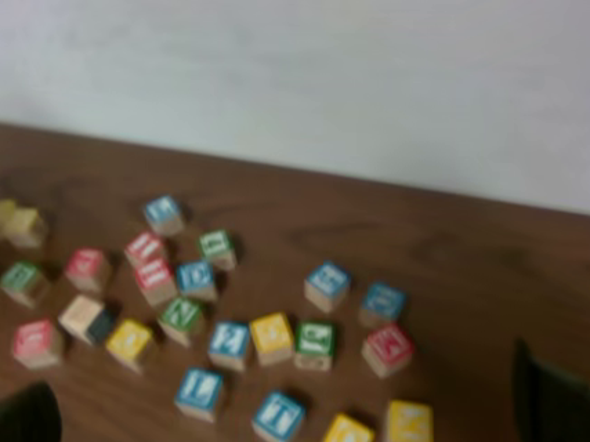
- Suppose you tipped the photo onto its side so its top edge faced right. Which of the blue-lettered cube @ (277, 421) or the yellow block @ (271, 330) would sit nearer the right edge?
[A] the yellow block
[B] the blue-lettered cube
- A
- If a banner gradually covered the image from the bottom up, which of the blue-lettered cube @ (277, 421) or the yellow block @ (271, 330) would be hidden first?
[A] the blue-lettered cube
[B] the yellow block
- A
